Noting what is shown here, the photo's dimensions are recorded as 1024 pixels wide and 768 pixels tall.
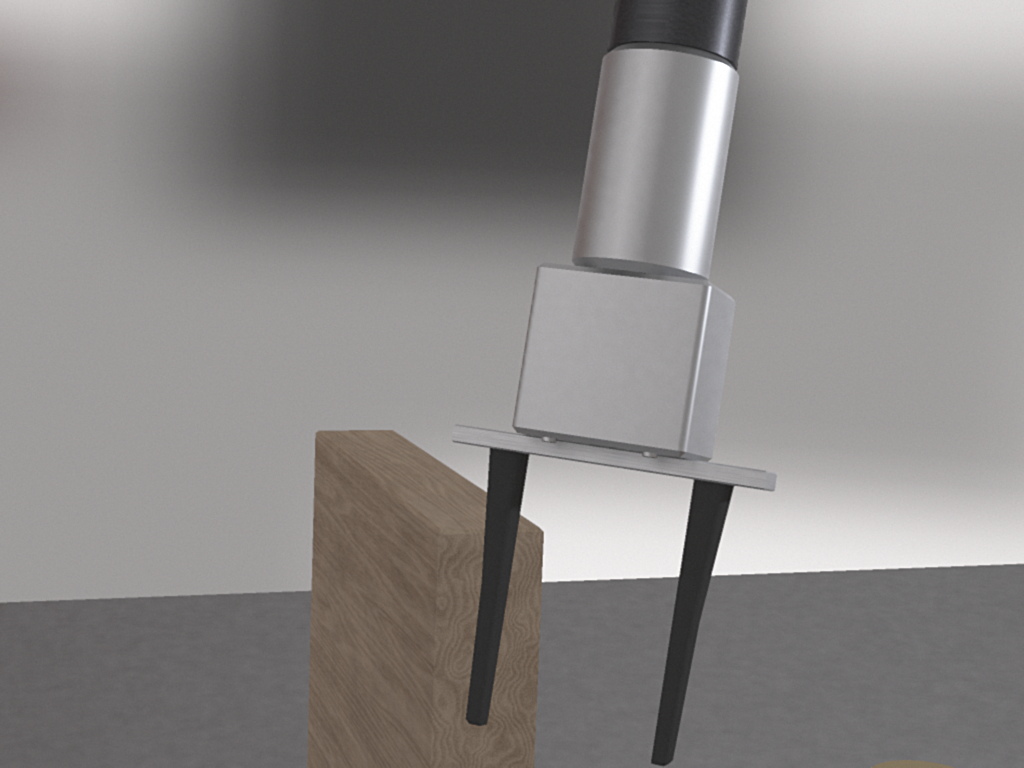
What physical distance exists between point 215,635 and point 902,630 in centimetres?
204.5

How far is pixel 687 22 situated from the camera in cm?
52.6

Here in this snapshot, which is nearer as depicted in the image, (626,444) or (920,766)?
(626,444)

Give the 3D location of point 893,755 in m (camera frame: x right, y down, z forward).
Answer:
(0.895, 0.872, 3.879)

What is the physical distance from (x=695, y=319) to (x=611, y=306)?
1.09 inches

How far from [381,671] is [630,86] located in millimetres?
1399

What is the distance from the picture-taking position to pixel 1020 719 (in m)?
4.186

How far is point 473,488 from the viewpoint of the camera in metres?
1.846

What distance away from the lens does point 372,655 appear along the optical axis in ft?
6.212

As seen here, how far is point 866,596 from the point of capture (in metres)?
5.404

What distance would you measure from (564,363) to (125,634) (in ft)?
14.121

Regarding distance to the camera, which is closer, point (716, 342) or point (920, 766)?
point (716, 342)

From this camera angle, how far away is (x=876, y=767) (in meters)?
0.889

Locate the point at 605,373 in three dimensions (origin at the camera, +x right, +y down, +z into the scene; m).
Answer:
(0.030, -0.003, 0.523)

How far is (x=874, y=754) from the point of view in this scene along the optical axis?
3881mm

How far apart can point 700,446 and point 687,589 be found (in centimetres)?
4.6

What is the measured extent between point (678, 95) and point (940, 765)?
1.673 feet

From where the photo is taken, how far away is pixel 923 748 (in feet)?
12.915

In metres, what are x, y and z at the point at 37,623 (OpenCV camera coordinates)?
(-1.350, 0.682, 4.704)

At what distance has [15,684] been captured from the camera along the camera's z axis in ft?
13.610
